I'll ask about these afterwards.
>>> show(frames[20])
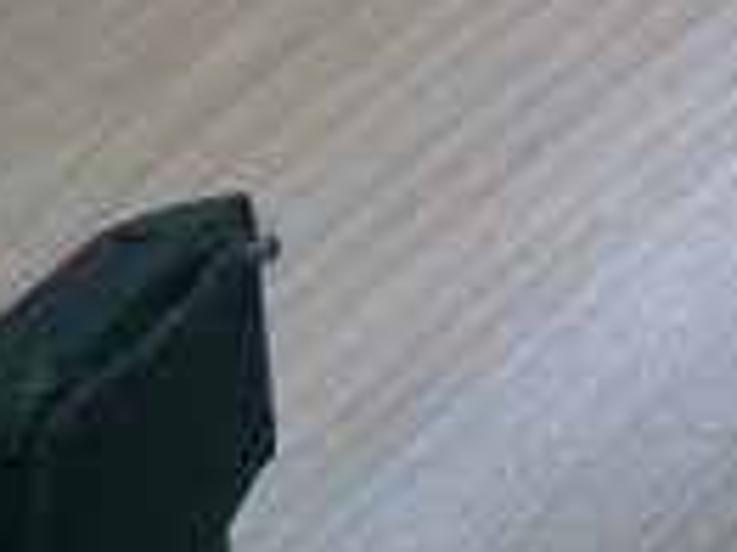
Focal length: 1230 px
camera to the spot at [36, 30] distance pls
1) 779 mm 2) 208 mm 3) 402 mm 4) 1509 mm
2) 208 mm
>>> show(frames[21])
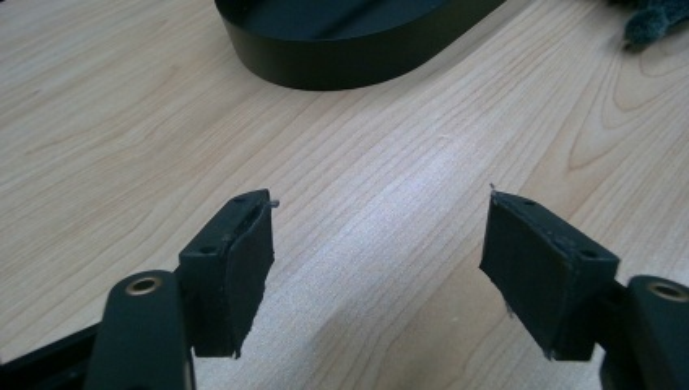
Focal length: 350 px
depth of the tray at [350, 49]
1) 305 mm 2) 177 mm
2) 177 mm
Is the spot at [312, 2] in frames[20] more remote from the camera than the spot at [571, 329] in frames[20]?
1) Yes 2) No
1) Yes
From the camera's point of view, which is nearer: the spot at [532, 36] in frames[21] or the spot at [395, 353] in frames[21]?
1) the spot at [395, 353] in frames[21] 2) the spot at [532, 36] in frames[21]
1) the spot at [395, 353] in frames[21]
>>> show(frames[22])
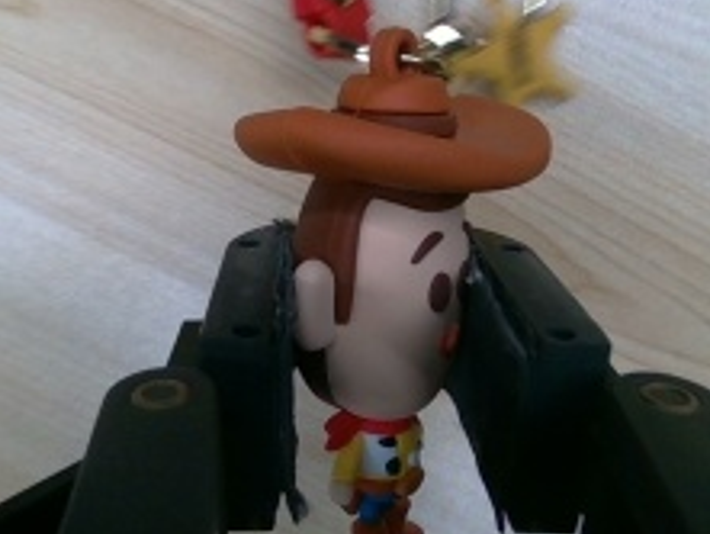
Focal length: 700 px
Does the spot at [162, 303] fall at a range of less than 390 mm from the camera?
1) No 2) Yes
2) Yes
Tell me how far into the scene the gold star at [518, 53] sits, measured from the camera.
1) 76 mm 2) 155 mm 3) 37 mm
2) 155 mm
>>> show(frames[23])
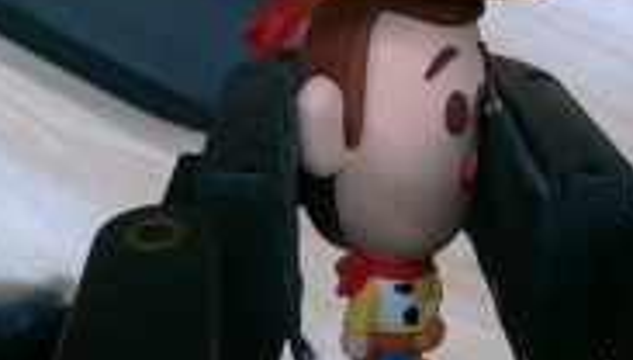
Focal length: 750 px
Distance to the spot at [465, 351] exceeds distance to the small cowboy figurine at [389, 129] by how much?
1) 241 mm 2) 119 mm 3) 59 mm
1) 241 mm
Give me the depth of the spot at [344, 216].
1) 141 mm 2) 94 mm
2) 94 mm
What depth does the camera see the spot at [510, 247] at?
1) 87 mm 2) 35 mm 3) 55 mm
1) 87 mm
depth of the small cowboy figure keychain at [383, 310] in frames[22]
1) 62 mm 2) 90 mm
2) 90 mm
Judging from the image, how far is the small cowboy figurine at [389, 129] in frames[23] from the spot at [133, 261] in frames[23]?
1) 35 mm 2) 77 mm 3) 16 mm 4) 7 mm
1) 35 mm
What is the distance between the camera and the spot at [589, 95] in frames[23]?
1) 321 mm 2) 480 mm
1) 321 mm
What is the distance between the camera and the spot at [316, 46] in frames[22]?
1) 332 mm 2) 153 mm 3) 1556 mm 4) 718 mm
2) 153 mm
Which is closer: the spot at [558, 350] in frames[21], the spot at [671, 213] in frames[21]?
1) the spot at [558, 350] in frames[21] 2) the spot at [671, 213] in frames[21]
1) the spot at [558, 350] in frames[21]
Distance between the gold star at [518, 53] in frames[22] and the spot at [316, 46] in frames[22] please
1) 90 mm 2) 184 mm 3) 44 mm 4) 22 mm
3) 44 mm
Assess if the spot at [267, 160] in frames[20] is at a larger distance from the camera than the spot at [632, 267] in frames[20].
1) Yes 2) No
1) Yes
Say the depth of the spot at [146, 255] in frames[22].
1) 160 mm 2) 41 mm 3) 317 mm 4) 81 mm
1) 160 mm
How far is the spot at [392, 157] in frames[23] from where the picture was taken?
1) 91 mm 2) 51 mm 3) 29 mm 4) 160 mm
1) 91 mm
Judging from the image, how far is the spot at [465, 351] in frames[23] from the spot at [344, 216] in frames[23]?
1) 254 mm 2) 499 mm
1) 254 mm
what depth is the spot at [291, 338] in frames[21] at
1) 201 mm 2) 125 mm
2) 125 mm
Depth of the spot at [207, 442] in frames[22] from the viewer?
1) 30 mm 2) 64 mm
2) 64 mm
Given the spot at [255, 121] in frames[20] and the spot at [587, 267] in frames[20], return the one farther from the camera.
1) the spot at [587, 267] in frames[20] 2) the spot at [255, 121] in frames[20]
2) the spot at [255, 121] in frames[20]
